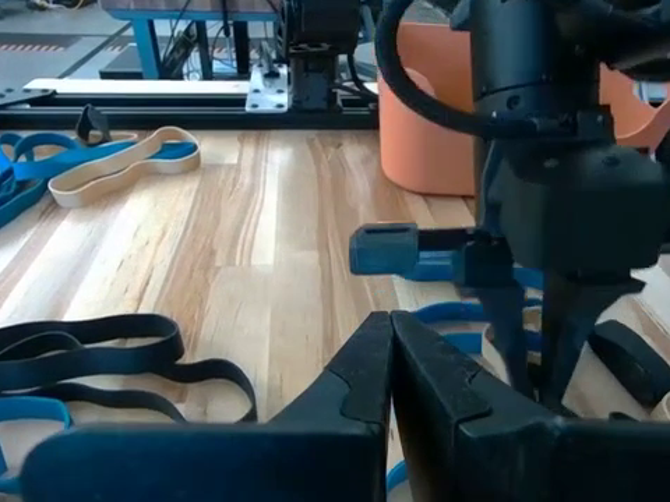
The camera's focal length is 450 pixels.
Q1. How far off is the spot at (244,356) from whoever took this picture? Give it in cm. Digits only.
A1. 27.6

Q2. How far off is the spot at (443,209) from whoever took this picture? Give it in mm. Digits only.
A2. 414

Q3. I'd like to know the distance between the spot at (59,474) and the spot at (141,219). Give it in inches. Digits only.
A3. 15.2

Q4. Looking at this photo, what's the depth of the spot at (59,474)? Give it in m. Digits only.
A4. 0.036

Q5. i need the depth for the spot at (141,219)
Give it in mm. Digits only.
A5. 392

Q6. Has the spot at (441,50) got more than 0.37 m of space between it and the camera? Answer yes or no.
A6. Yes

